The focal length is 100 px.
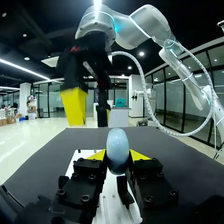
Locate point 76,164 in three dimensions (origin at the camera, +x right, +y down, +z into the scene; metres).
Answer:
(-0.034, 0.048, 0.077)

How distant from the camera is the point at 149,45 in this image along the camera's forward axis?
2.191 m

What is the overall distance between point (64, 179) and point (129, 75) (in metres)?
5.003

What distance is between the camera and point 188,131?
2066 millimetres

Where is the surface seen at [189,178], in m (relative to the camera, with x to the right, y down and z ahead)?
(0.191, 0.171, 0.144)

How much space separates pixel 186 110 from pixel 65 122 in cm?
419.2

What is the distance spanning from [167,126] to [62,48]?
421.3cm

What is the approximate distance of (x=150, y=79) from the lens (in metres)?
4.100

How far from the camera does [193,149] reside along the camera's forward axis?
284 millimetres

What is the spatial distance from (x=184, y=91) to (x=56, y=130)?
3.957 metres

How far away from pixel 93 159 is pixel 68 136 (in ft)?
1.616

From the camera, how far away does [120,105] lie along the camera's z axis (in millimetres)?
2866

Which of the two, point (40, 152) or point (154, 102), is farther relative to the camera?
point (154, 102)

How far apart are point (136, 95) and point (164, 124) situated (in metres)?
1.483

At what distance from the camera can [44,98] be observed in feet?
14.270

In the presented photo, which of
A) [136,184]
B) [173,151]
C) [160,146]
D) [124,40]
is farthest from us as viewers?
[160,146]

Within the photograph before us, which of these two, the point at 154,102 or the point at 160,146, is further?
the point at 154,102

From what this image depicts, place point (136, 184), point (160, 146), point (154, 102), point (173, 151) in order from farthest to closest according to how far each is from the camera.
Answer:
1. point (154, 102)
2. point (160, 146)
3. point (173, 151)
4. point (136, 184)

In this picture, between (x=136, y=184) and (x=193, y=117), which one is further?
(x=193, y=117)

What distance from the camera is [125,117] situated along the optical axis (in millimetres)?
2553

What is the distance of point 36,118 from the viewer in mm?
4225

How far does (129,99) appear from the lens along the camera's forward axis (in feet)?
14.970

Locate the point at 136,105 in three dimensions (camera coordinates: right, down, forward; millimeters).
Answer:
(1111, -311, 4380)
